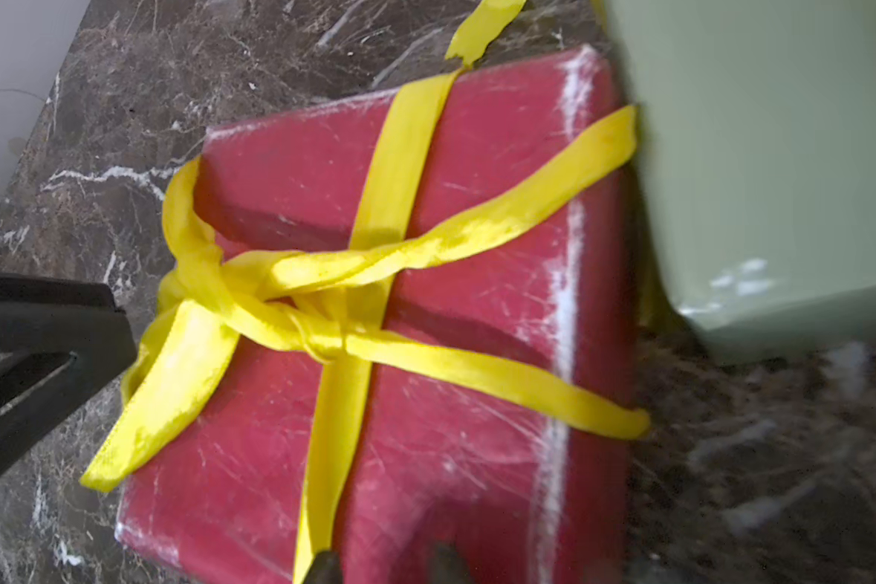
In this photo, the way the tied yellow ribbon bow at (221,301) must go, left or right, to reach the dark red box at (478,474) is right.
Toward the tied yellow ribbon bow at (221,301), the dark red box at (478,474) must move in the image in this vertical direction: up.
